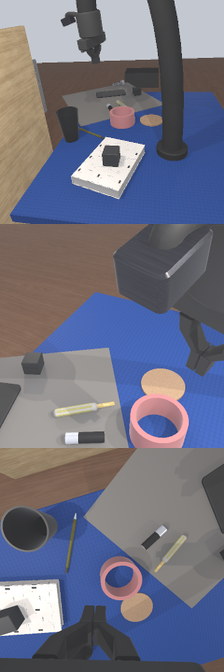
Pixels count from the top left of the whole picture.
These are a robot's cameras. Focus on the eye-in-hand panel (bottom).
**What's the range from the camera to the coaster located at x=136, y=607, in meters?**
0.416

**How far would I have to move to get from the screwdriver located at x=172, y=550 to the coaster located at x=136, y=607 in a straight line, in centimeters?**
17.6

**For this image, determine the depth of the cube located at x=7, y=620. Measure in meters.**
0.317

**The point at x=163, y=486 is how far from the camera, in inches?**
13.4

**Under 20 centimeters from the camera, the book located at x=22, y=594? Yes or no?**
No

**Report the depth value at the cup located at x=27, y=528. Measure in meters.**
0.301

